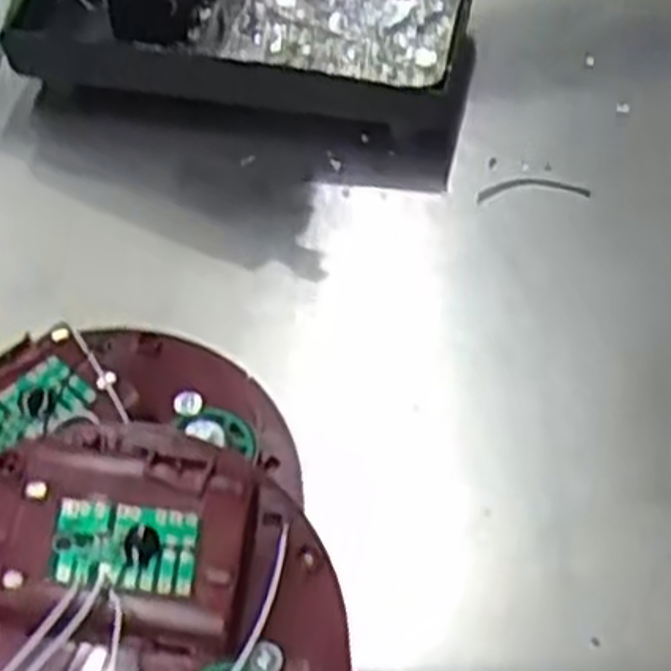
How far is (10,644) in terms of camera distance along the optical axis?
0.282 meters

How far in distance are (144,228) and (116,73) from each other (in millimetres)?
100

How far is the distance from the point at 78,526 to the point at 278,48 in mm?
214

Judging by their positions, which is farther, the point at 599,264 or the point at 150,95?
the point at 150,95

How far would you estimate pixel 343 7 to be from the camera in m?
0.431

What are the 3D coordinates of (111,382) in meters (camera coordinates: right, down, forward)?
(-0.065, 0.014, 0.321)

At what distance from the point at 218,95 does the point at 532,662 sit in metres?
0.229

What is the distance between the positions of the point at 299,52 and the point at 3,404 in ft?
0.580

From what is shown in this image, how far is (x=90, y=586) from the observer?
10.69 inches

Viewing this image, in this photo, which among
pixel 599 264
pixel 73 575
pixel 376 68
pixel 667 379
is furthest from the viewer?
pixel 376 68

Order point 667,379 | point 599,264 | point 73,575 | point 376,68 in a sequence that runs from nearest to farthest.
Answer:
point 73,575 → point 667,379 → point 599,264 → point 376,68

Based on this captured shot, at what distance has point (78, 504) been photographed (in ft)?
0.914

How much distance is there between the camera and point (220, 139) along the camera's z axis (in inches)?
17.06

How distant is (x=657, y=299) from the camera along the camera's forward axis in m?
0.363

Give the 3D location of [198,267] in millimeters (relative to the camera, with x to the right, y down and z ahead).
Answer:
(-63, -31, 512)

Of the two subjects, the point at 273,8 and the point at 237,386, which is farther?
the point at 273,8

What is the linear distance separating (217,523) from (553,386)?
0.121 metres

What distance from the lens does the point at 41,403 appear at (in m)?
0.320

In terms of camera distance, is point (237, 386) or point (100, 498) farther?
point (237, 386)

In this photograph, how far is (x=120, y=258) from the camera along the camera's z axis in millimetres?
513

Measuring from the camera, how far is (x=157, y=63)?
40.6 cm

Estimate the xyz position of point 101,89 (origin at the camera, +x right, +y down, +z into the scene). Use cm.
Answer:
(-8.8, -9.3, 42.1)

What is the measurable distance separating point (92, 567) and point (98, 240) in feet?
0.845
